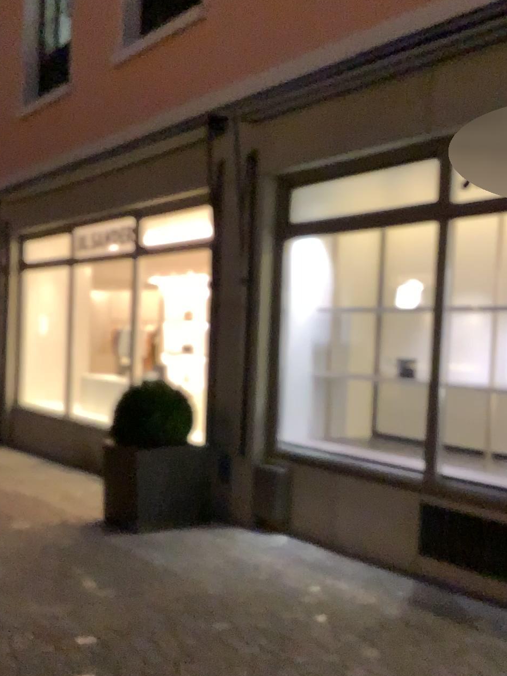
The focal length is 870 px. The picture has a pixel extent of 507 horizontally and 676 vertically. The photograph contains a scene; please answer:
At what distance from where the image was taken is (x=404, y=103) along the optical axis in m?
4.99

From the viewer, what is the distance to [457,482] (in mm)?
4734

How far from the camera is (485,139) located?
183 inches

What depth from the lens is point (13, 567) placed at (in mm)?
4896

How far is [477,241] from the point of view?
4.99 meters

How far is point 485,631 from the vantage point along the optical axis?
3.96 meters

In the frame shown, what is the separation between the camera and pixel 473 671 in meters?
3.46

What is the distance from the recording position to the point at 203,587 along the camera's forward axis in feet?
14.9
